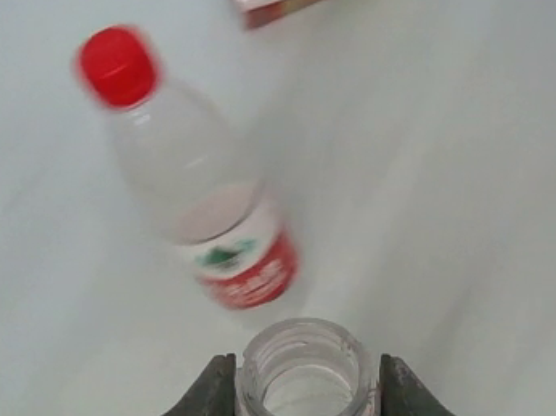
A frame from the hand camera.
Prompt: Would tapping the red cap located at column 114, row 60 from the right move it closer to the middle of the image?
Options: no | yes
Response: no

Prompt: Viewing this image upside down (turned, not mirrored), which side of the red cap located at column 114, row 60 is the bottle located at column 208, row 201 on, right or left?
Options: left | right
Response: left

Prompt: With a close-up lens at one fixed working distance, which of the red cap located at column 114, row 60 or the bottle located at column 208, row 201 would take less scanning to image completely?
Options: the red cap | the bottle
Response: the red cap

